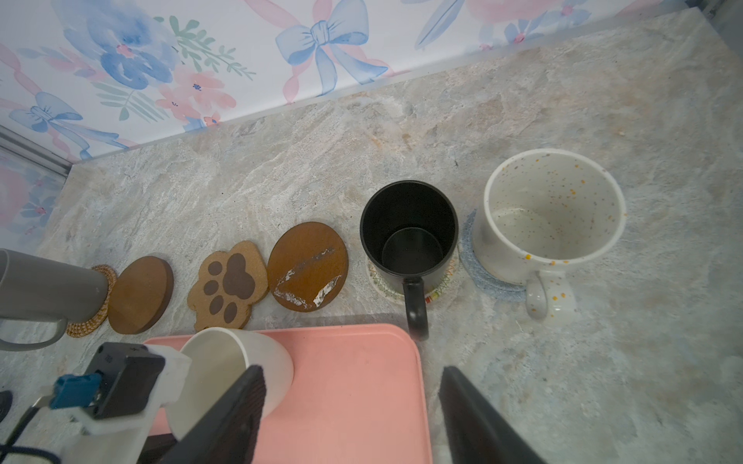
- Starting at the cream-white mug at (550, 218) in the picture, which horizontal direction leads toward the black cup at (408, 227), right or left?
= left
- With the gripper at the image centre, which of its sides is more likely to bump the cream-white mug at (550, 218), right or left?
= right
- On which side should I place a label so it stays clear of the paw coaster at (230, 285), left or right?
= right
